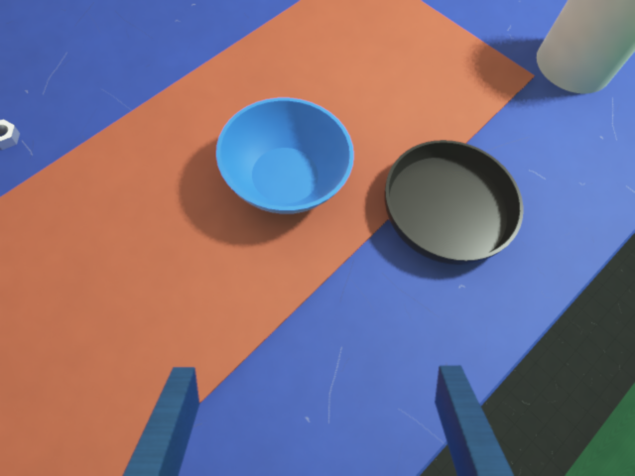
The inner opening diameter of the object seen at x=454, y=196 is 102 mm.
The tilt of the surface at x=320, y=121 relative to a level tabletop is 69°.
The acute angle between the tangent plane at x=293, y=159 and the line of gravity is 90°.
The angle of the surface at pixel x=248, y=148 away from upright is 43°.
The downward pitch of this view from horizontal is 63°.
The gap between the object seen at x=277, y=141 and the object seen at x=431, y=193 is 32 mm.
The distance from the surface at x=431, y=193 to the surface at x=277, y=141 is 132 mm.
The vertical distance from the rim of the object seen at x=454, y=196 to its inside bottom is 16 mm.
